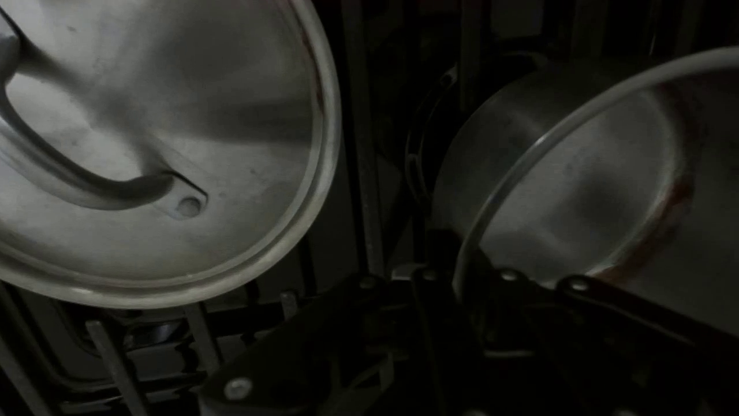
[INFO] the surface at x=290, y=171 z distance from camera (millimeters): 195
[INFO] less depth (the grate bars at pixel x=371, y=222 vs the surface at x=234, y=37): surface at x=234, y=37
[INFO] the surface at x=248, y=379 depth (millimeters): 86
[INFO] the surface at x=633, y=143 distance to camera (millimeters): 213
